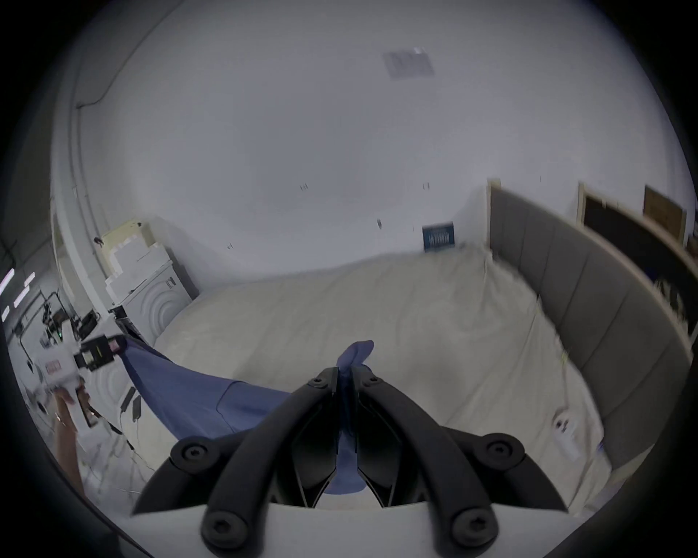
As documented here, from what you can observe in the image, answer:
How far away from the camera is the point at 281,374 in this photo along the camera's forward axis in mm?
591

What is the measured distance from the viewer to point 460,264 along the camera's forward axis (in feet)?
2.725

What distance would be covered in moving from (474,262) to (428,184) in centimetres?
43.9

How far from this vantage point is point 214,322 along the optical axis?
0.936 meters

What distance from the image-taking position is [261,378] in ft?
1.927

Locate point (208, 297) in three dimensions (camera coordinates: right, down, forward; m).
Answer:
(-0.968, 0.125, 1.210)

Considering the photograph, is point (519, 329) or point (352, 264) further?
point (352, 264)

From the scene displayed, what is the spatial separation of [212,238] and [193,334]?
2.202ft

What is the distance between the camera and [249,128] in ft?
2.701

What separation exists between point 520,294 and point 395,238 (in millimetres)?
687

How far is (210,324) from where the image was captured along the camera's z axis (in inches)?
36.64

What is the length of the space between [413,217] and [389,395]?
105.2cm

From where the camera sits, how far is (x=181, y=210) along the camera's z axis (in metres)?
1.113

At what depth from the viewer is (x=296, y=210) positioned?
105.9cm

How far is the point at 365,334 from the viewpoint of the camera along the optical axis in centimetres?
65.8

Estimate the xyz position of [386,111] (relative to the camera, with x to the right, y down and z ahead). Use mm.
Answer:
(173, -777, 739)

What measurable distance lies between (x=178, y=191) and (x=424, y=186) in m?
1.577

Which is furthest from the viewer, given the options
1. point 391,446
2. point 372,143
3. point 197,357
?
point 372,143

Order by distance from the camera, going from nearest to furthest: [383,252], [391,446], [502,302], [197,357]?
[391,446] < [502,302] < [197,357] < [383,252]

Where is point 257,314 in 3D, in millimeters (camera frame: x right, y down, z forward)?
(-435, 167, 908)

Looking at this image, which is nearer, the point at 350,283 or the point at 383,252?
the point at 350,283

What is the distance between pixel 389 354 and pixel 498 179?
0.959m
